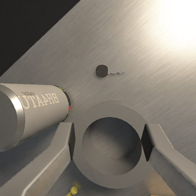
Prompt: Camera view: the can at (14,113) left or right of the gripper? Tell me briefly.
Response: Left!

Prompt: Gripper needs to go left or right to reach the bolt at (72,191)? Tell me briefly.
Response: left

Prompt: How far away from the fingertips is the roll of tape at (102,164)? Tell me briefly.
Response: About 15.0 cm from the roll of tape at (102,164).

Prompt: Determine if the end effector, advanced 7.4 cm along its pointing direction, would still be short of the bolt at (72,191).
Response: no

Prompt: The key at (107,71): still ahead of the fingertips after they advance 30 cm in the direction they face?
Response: no

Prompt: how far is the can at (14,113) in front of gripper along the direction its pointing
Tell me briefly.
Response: About 3.8 cm along the axis.

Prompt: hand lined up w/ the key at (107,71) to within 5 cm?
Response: yes

